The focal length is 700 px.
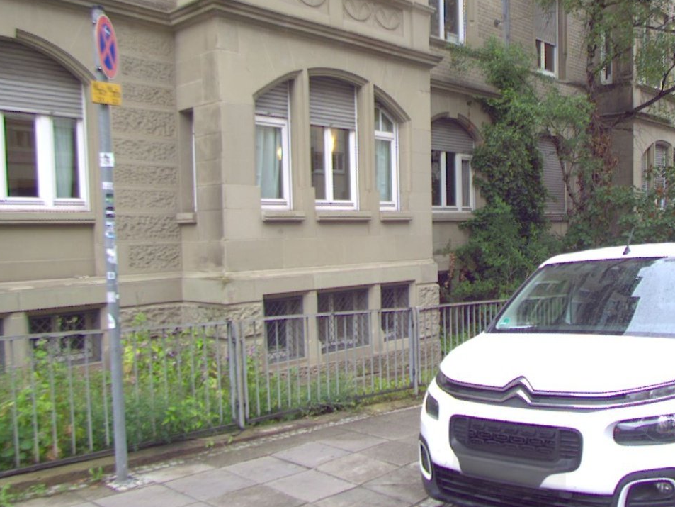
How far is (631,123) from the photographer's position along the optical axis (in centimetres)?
1764

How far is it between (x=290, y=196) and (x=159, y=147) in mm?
1859

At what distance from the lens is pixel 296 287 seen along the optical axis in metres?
9.72

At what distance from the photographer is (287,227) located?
31.9 feet

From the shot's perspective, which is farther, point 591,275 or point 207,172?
point 207,172

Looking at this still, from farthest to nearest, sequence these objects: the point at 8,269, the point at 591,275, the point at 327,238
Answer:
the point at 327,238 > the point at 8,269 > the point at 591,275

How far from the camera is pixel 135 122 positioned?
926 cm

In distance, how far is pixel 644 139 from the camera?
59.0 ft

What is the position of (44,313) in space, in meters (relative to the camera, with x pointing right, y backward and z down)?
(-3.44, -8.59, 0.69)

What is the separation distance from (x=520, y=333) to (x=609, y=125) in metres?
11.6

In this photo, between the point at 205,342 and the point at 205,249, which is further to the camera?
the point at 205,249

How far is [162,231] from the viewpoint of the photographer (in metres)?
9.52

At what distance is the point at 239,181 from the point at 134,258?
165 centimetres

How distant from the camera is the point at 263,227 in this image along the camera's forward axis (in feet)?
30.9

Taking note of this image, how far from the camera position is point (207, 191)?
365 inches

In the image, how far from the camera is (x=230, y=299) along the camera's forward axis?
29.5 ft

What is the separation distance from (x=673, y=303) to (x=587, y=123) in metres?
6.80

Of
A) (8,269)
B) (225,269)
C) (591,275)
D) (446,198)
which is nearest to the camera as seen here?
(591,275)

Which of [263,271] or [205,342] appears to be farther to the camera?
[263,271]

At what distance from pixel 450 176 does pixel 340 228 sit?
6.79m

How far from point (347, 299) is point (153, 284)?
3.18 metres

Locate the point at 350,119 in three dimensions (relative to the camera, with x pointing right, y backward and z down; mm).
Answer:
(226, -10854, -1972)

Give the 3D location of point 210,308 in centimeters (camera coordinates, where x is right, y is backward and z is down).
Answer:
(-161, -917, 68)
